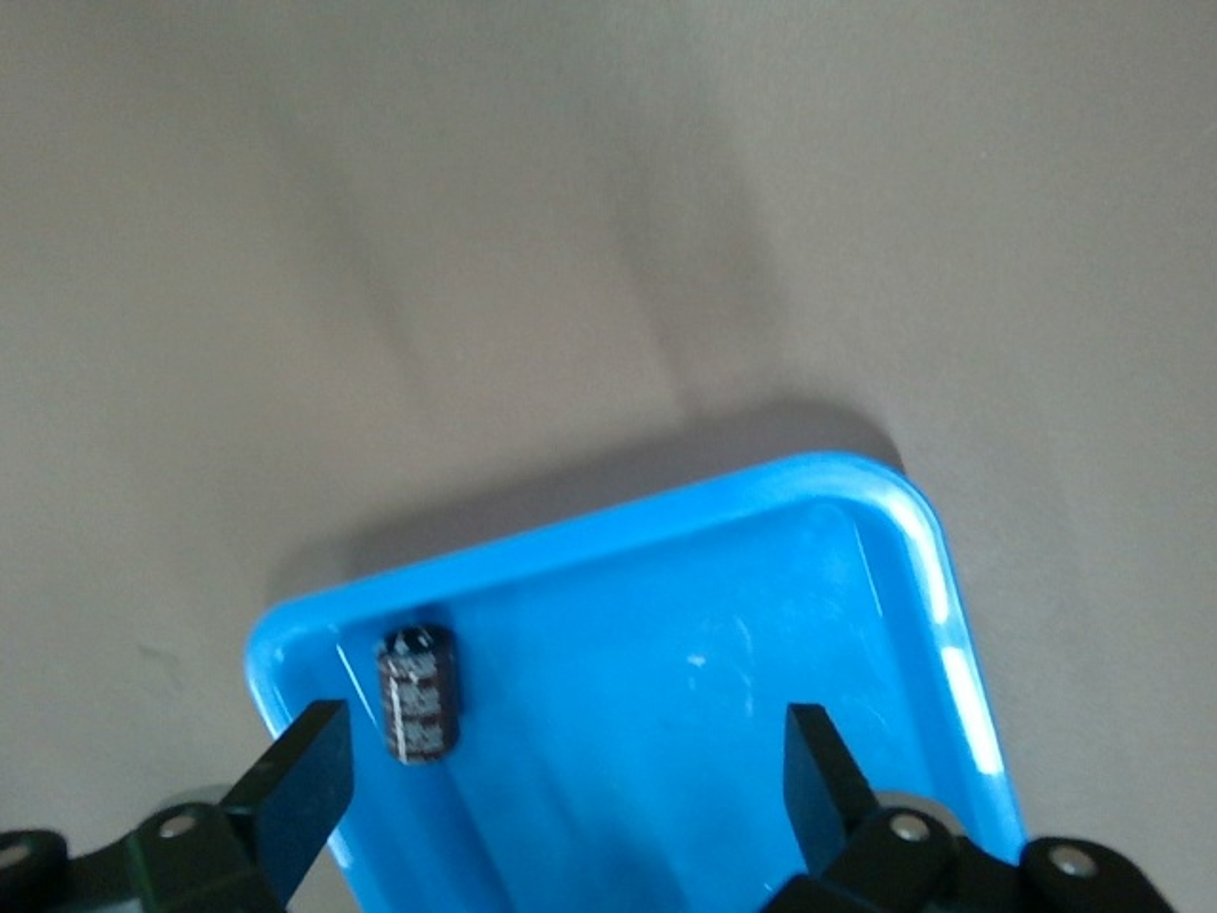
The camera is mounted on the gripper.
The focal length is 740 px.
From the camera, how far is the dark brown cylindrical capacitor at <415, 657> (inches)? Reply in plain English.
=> The dark brown cylindrical capacitor at <415, 657> is at a depth of 11.0 in.
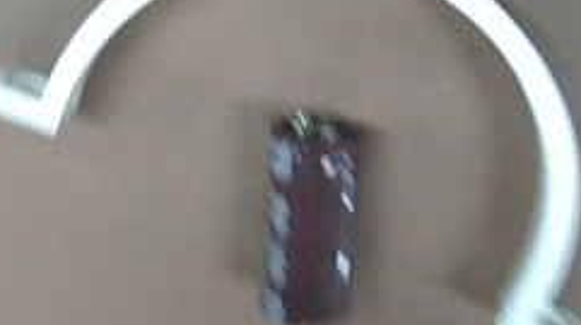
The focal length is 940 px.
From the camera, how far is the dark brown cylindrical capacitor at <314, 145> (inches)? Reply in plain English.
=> The dark brown cylindrical capacitor at <314, 145> is at a depth of 10.7 in.
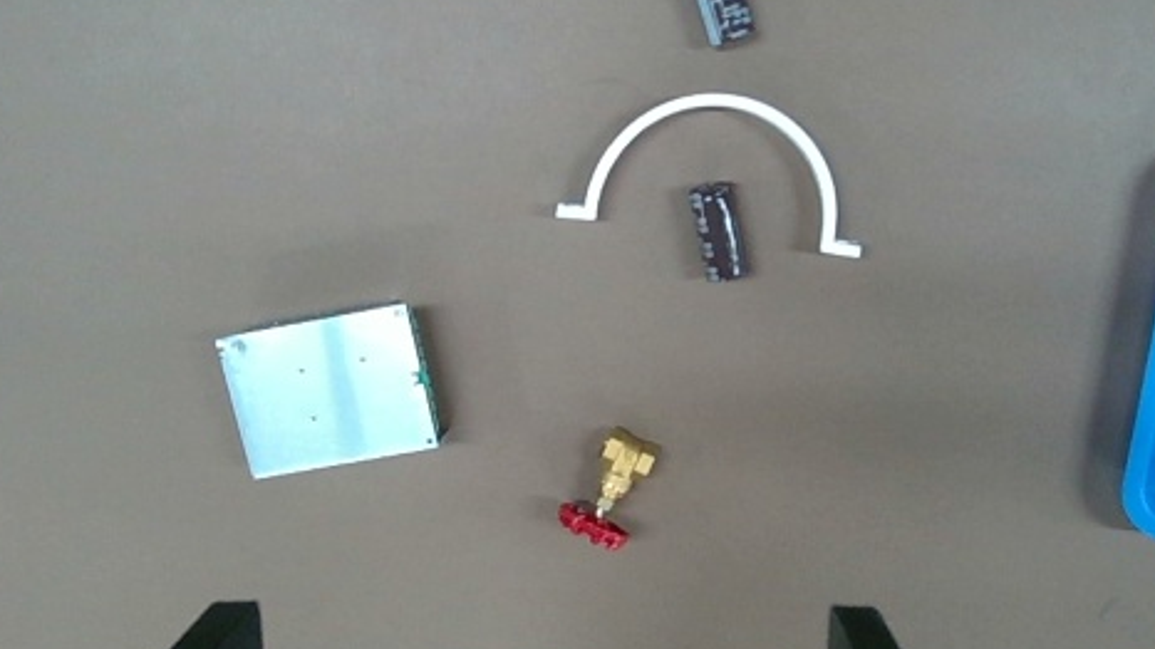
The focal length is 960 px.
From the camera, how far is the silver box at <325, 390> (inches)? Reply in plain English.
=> The silver box at <325, 390> is at a depth of 24.8 in.
